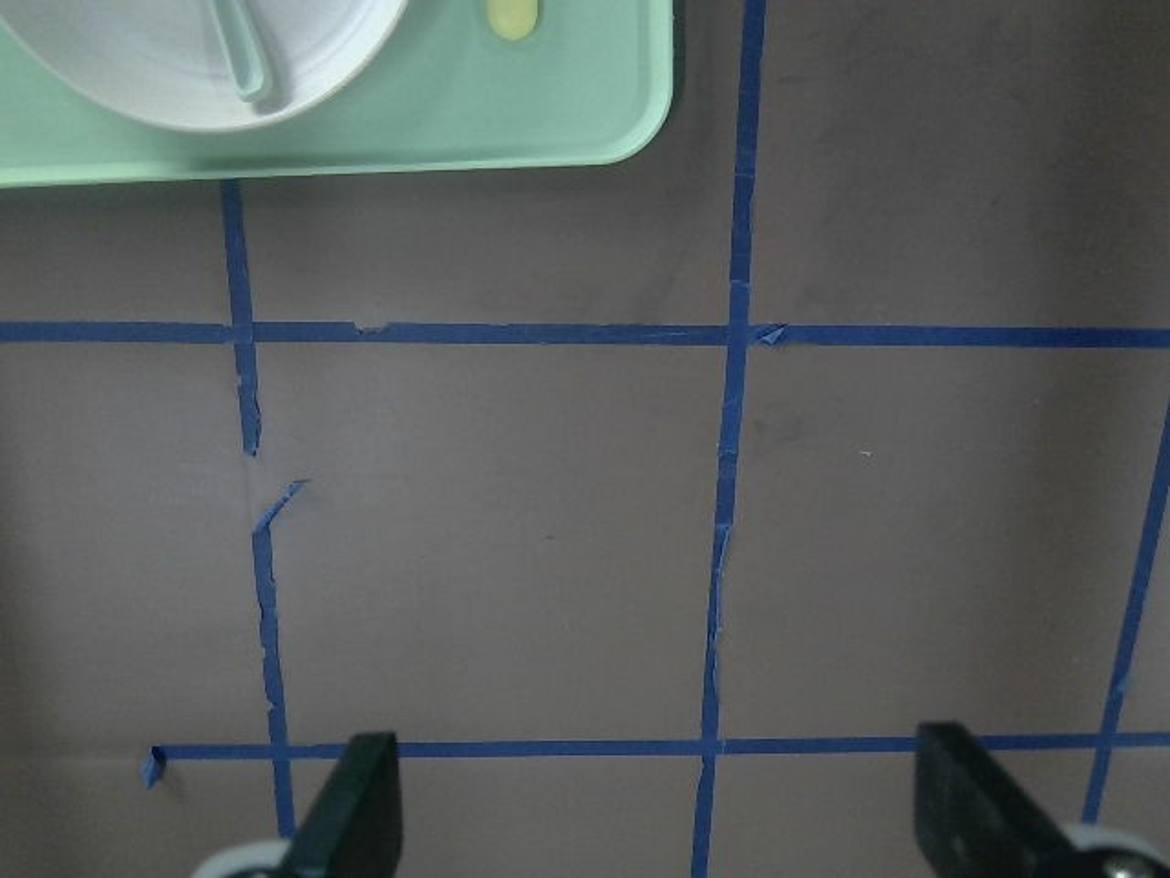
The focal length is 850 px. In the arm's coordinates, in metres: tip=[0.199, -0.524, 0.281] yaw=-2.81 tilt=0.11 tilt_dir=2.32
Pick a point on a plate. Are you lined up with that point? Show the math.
Plate: pixel (148, 59)
Where the gripper would land: (591, 443)
Offset right in the image ≈ -0.195 m
Offset up in the image ≈ 0.184 m
Image right, in the arm's axes = (cos(yaw), sin(yaw)) = (cos(-2.81), sin(-2.81)) = (-0.946, -0.326)
Image up, in the arm's axes = (-sin(yaw), cos(yaw)) = (0.326, -0.946)
Move = offset right × image right + offset up × image up = -0.195 × (-0.946, -0.326) + 0.184 × (0.326, -0.946) = (0.244, -0.110) m
Target = tip + move = (0.199, -0.524) + (0.244, -0.110) = (0.443, -0.634) m
Length of the move = √(0.244² + (-0.110)²) = 0.268 m
Lined up (within 0.02 m)? 0.268 ≥ 0.02, so no
